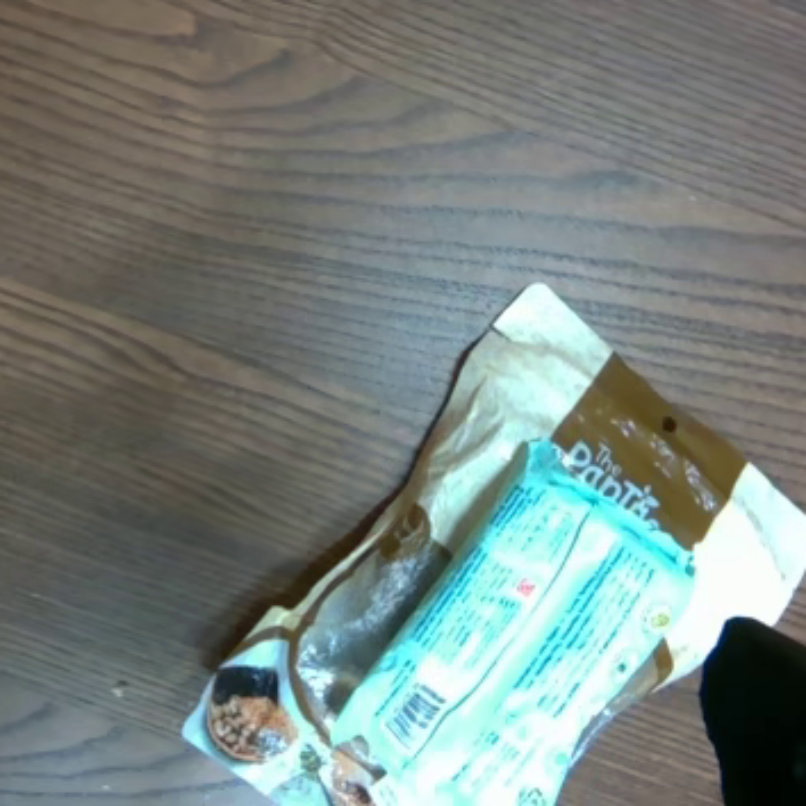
lateral gap to the barcode (inches):
1.5 to the right
up/down move to align with the barcode (tool frame) (inches):
5.5 down
the barcode camera distance (inches):
10.0
